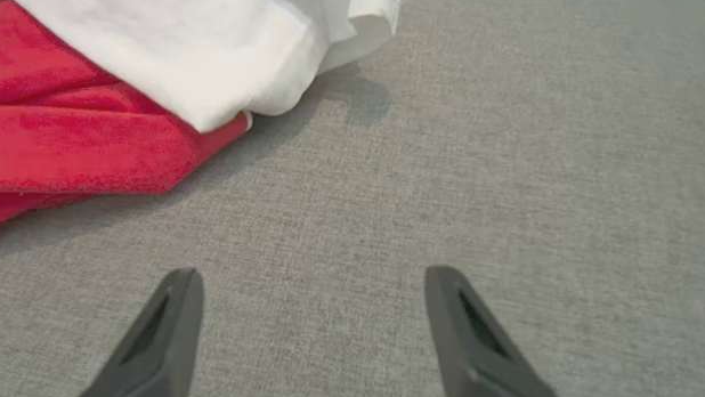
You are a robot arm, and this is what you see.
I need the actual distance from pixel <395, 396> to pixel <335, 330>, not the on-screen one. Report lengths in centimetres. 2.5 centimetres.
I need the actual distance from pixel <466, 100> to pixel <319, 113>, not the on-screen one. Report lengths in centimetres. 6.2 centimetres.
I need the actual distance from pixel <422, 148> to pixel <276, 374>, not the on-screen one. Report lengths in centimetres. 10.5 centimetres.
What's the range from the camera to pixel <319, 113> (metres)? 0.232 metres.
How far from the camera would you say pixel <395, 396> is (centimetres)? 14.8 centimetres.
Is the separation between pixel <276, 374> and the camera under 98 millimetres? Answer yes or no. No.
